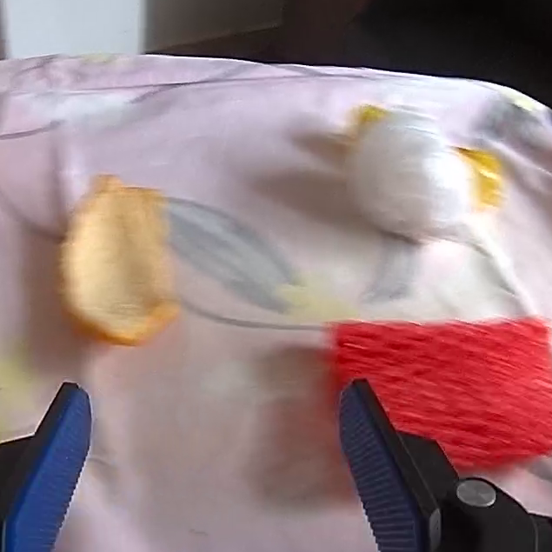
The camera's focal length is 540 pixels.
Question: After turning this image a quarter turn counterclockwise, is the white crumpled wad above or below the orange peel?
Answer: above

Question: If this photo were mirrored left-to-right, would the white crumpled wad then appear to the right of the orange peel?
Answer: no

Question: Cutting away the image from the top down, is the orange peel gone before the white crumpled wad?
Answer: no

